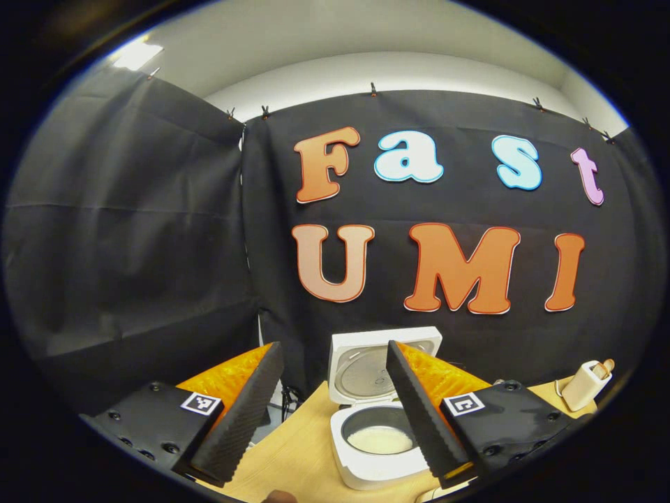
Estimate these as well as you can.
> At what distance from the camera does the point at <362, 169> appear?
A: 726 millimeters
B: 447 millimeters
A
> What distance is the point at <179, 264> from the camera at?
A: 272 millimeters
B: 597 millimeters
B
> distance from camera to the point at <191, 351>?
A: 805 millimeters
B: 1178 millimeters
C: 375 millimeters
D: 550 millimeters
D
